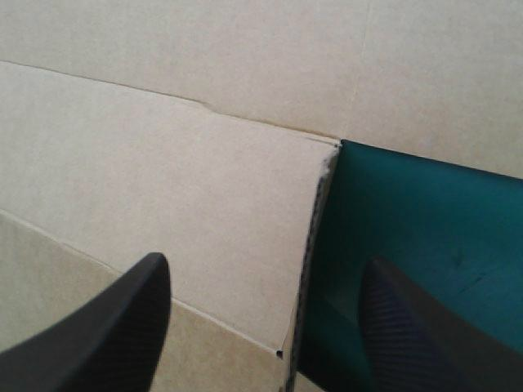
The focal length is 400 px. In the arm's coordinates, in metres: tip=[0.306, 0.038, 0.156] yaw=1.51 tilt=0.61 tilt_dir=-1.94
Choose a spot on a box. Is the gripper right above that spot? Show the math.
Box: pixel (163, 155)
Going straight down, the gripper lands at: (356, 222)
Error right in the picture ≈ -0.119 m
Error up in the picture ≈ 0.020 m
Picture right, in the arm's axes = (cos(yaw), sin(yaw)) = (cos(1.51), sin(1.51)) = (0.061, 0.998)
Picture up, in the arm's axes = (-sin(yaw), cos(yaw)) = (-0.998, 0.061)
Move = error right * picture right + error up * picture up = -0.119 * (0.061, 0.998) + 0.020 * (-0.998, 0.061) = (-0.027, -0.118) m
Goal = tip + move = (0.306, 0.038) + (-0.027, -0.118) = (0.279, -0.080) m
Length of the move = sqrt((-0.027)^2 + (-0.118)^2) = 0.121 m
Lined up (within 0.02 m)? 0.121 >= 0.02, so no
